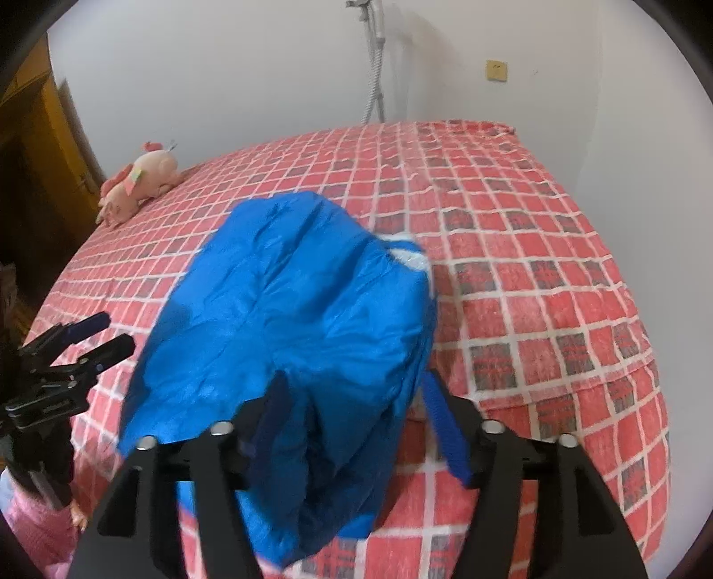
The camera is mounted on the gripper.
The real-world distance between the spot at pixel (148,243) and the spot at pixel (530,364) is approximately sixty-seven centimetres.
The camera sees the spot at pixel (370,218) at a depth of thirty-six centimetres.
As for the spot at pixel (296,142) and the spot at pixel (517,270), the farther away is the spot at pixel (296,142).
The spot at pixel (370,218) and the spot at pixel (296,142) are forty-eight centimetres apart.
